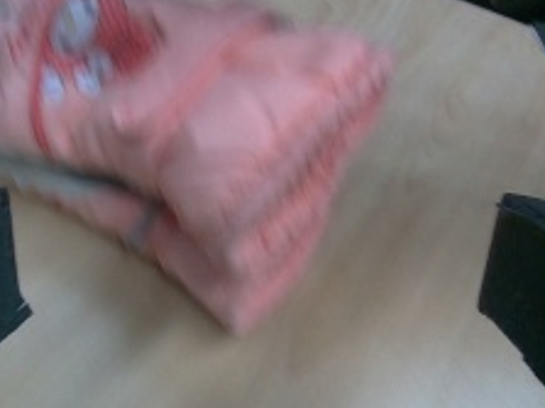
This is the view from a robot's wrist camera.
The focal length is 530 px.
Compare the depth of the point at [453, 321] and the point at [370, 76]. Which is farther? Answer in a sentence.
Of the pair the point at [453, 321] and the point at [370, 76], the one farther out is the point at [453, 321].
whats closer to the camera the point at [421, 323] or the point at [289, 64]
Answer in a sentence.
Between the point at [421, 323] and the point at [289, 64], the one closer to the camera is the point at [289, 64].
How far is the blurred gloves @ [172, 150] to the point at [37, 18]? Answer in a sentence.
The blurred gloves @ [172, 150] and the point at [37, 18] sit about 84 mm from each other.
